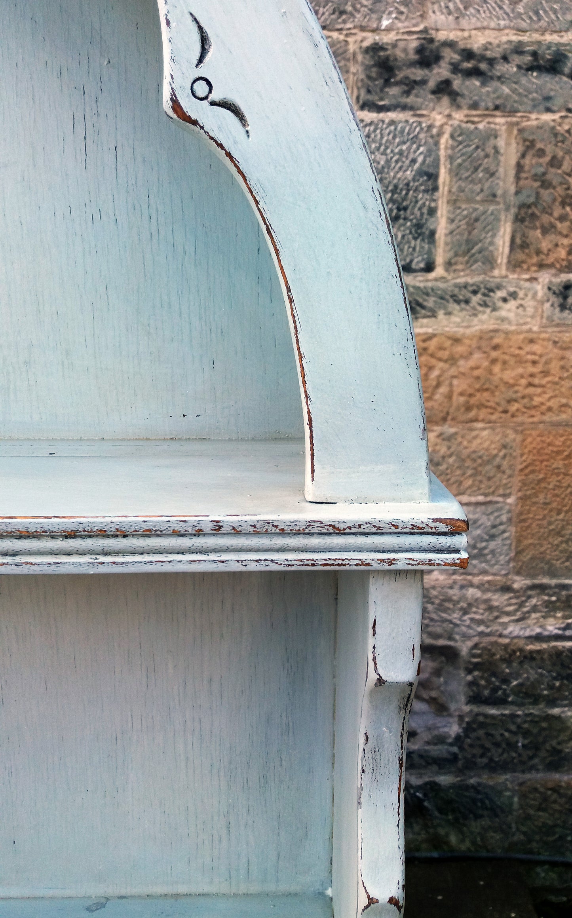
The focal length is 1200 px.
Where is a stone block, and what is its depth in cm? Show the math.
Location: (407, 185)
Edges: (398, 122), (422, 269)
Apparent span = sqrt((422 - 398)^2 + (269 - 122)^2) = 149 px
Real span: about 25.0 cm
Distance = focal length * real span / apparent span = 1200 * 25.0 / 149 = 201.3 cm
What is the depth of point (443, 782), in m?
2.169
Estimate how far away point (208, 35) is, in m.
1.169
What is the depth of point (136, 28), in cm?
137.3
